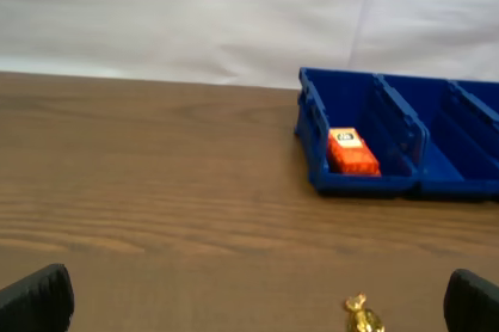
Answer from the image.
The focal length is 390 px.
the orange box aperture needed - 4 cm
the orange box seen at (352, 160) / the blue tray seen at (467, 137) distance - 16 cm
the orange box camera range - 38 cm
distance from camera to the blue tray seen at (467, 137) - 44 cm
